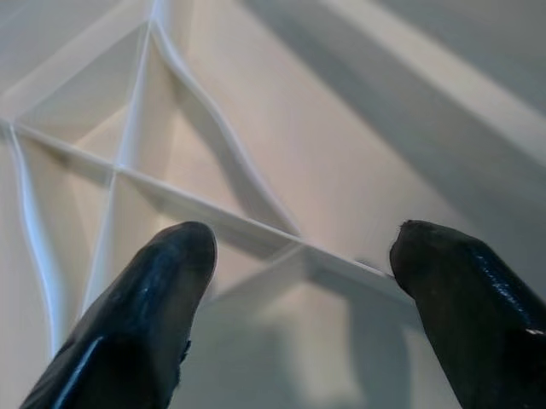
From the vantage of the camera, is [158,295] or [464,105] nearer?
[158,295]

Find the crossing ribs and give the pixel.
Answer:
(256, 227)

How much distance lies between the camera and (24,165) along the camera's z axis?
0.539 ft

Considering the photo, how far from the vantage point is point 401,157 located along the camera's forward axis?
13.3 cm

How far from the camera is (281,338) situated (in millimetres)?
119

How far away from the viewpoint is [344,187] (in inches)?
5.27

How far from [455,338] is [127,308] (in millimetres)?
67

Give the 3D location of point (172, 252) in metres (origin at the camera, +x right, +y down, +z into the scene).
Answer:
(-0.022, 0.010, 0.074)

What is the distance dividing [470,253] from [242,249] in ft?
0.255

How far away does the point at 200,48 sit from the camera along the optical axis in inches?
6.91

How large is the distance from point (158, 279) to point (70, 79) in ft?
0.536

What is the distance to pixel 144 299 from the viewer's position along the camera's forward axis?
0.204 ft

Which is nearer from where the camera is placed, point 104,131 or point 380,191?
point 380,191

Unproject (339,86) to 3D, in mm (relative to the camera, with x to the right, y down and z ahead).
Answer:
(28, -52, 152)

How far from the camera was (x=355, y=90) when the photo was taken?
0.488 feet

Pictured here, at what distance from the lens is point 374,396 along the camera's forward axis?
104mm

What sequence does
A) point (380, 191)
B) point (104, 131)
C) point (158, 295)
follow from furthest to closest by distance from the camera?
point (104, 131)
point (380, 191)
point (158, 295)

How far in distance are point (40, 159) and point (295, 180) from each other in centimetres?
12.7
